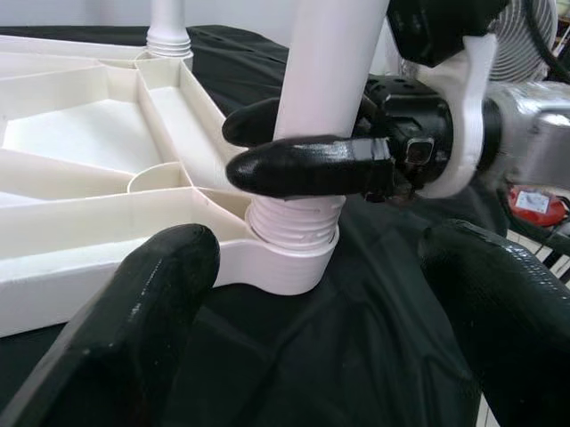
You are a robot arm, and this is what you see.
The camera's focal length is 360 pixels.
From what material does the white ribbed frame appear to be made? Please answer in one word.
Plastic
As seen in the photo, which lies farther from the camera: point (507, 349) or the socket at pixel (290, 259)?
The socket at pixel (290, 259)
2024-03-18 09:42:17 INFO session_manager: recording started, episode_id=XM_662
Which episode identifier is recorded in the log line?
The episode identifier recorded in the log line is XM_662.
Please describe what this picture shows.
A robotic gripper with glossy black fingers holds a white cylindrical leg at the corner of a white, ribbed frame resting on black cloth, with another white leg behind and two dark gripper fingers in the foreground.
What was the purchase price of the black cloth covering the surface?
The price of the black cloth cannot be determined from the photo.
